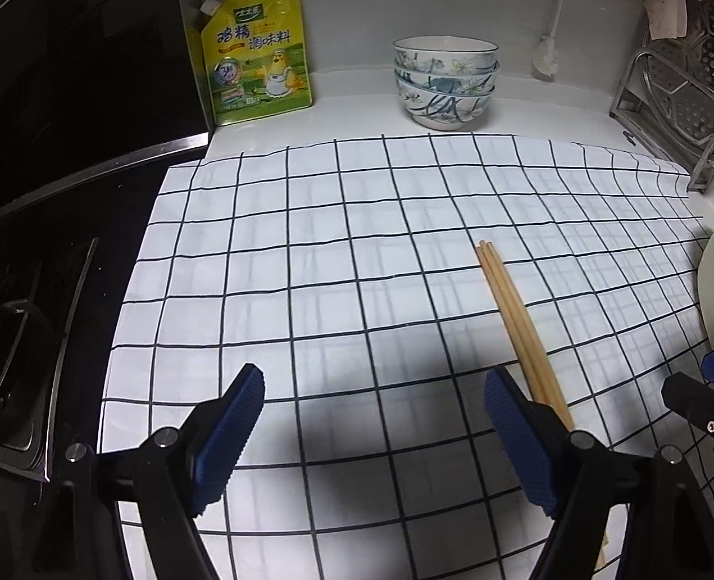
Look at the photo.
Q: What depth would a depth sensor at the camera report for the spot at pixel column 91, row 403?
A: 0.182 metres.
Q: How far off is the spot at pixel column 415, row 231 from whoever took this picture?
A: 0.266 metres.
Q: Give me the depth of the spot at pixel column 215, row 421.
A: 0.081 metres.
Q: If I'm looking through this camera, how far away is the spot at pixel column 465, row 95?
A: 0.299 metres.
